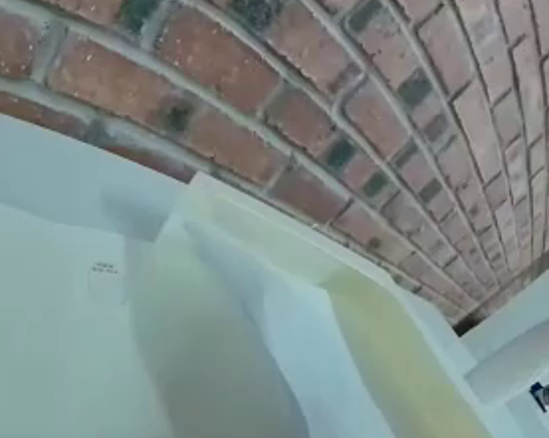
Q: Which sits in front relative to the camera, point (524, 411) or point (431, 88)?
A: Point (431, 88)
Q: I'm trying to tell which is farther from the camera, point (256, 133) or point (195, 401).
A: Point (256, 133)
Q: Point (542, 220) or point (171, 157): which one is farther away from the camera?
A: Point (542, 220)
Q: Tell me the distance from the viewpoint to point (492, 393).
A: 30.1 cm
